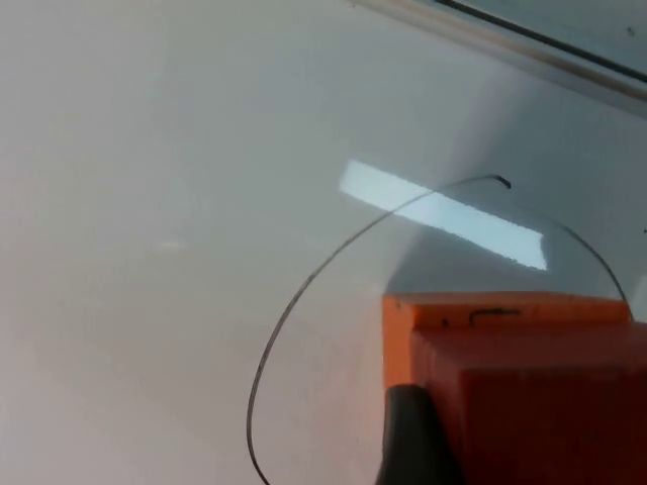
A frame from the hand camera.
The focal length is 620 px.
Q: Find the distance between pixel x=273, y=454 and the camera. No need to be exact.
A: 19 cm, roughly.
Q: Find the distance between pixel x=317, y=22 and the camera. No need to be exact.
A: 19 cm, roughly.
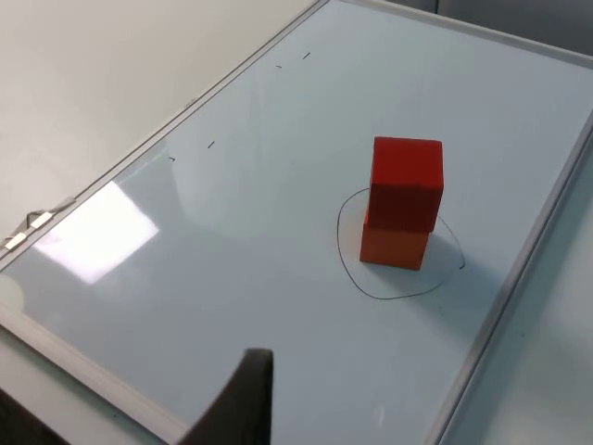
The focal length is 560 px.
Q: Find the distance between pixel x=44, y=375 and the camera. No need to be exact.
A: 43 cm, roughly.
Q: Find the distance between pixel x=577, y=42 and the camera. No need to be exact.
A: 73 cm, roughly.
